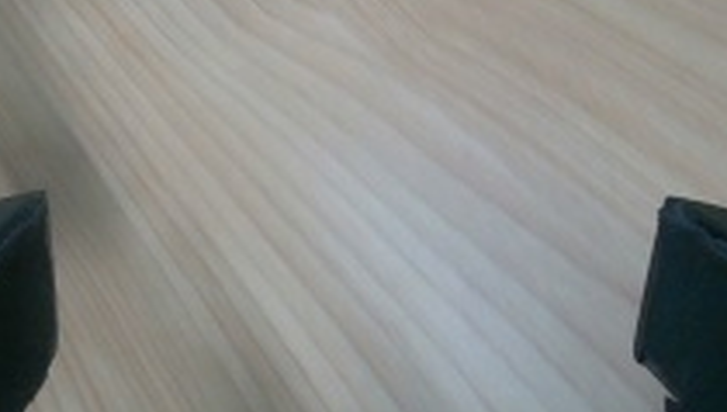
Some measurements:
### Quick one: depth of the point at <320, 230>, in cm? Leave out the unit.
17.2

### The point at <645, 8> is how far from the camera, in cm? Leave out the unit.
21.1

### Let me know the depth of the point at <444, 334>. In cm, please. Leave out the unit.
15.6

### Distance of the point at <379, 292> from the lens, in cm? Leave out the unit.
16.2

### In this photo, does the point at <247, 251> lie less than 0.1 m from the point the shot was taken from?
No.

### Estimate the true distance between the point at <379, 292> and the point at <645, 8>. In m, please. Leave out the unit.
0.112

